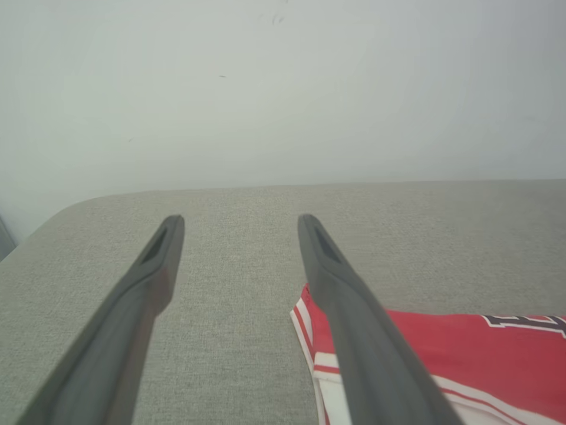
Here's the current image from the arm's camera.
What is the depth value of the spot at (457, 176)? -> 69.7 cm.
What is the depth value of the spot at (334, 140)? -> 62.7 cm.
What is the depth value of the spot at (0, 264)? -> 32.8 cm.
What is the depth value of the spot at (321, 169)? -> 65.9 cm.
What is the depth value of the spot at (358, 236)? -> 35.2 cm.
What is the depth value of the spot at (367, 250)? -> 32.9 cm.
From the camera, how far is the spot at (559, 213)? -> 40.4 cm.
